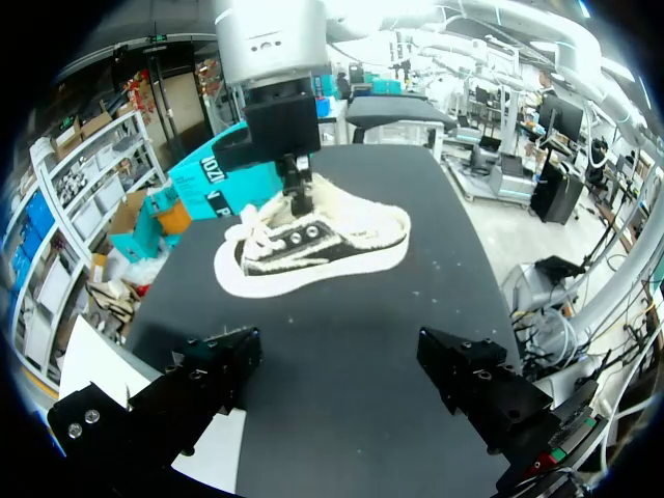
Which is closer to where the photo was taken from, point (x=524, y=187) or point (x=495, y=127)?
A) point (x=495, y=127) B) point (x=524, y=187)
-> B
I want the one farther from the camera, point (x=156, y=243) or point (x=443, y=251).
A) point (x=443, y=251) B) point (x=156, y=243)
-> B
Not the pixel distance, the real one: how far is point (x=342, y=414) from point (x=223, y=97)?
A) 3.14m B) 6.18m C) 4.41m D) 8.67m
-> C
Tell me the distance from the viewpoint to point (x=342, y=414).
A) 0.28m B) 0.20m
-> B
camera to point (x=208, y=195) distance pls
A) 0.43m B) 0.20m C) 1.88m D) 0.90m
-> A
